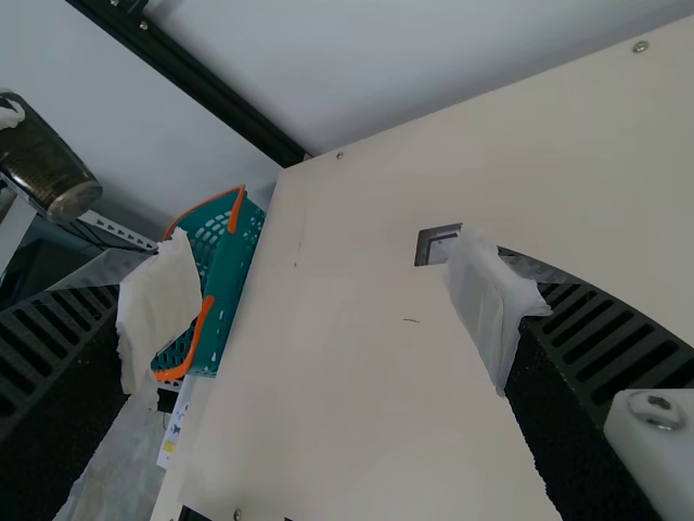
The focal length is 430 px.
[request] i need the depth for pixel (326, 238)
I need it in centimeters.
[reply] 67.3
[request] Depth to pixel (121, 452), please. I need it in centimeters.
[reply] 239.9
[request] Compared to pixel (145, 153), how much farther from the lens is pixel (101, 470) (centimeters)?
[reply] 143.8
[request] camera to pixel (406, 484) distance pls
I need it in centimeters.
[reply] 42.5
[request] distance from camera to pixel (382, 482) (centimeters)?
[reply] 44.2
